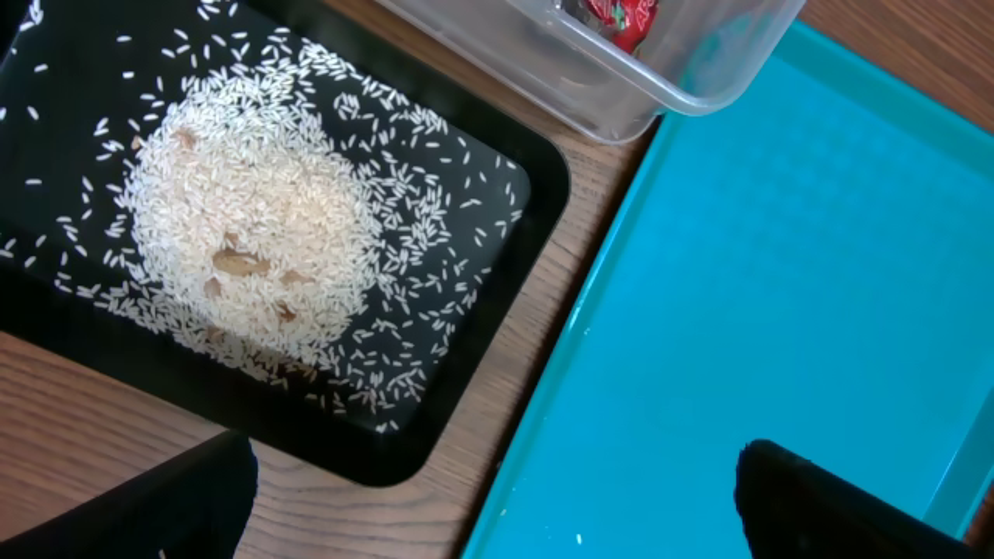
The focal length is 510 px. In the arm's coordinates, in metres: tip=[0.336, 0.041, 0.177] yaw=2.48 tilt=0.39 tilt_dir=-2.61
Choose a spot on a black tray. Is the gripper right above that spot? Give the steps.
Black tray: pixel (47, 317)
Spot straight below the gripper: (446, 311)
Error right in the picture ≈ -0.188 m
Error up in the picture ≈ 0.001 m
Picture right, in the arm's axes = (cos(yaw), sin(yaw)) = (cos(2.48), sin(2.48)) = (-0.789, 0.614)
Picture up, in the arm's axes = (-sin(yaw), cos(yaw)) = (-0.614, -0.789)
Move = error right × picture right + error up × picture up = -0.188 × (-0.789, 0.614) + 0.001 × (-0.614, -0.789) = (0.148, -0.116) m
Goal = tip + move = (0.336, 0.041) + (0.148, -0.116) = (0.484, -0.075) m
Length of the move = √(0.148² + (-0.116)²) = 0.188 m
Lined up (within 0.02 m)? 0.188 ≥ 0.02, so no
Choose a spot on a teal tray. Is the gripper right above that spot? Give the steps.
Teal tray: pixel (781, 319)
Spot straight below the gripper: (446, 311)
Error right in the picture ≈ 0.200 m
Error up in the picture ≈ -0.008 m
Picture right, in the arm's axes = (cos(yaw), sin(yaw)) = (cos(2.48), sin(2.48)) = (-0.789, 0.614)
Picture up, in the arm's axes = (-sin(yaw), cos(yaw)) = (-0.614, -0.789)
Move = error right × picture right + error up × picture up = 0.200 × (-0.789, 0.614) + (-0.008) × (-0.614, -0.789) = (-0.153, 0.129) m
Goal = tip + move = (0.336, 0.041) + (-0.153, 0.129) = (0.183, 0.170) m
Length of the move = √((-0.153)² + 0.129²) = 0.200 m
Lined up (within 0.02 m)? 0.200 ≥ 0.02, so no
